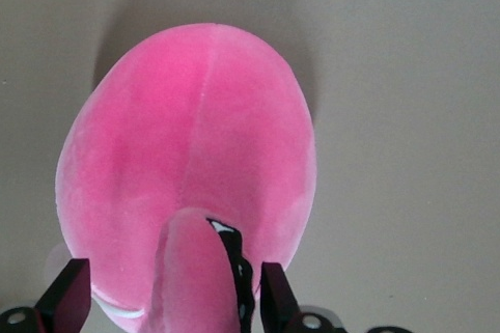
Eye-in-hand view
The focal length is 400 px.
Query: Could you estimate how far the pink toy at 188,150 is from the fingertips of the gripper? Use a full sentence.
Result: Measured at the fingertips, my distance to the pink toy at 188,150 is 0.059m.
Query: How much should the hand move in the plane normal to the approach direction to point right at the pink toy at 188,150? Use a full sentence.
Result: The alignment correction needed for the pink toy at 188,150 in the gripper's frame is 0.005m to the right and 0.058m up.
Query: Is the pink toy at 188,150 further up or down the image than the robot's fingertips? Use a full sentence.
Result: The pink toy at 188,150 is further up in the image.
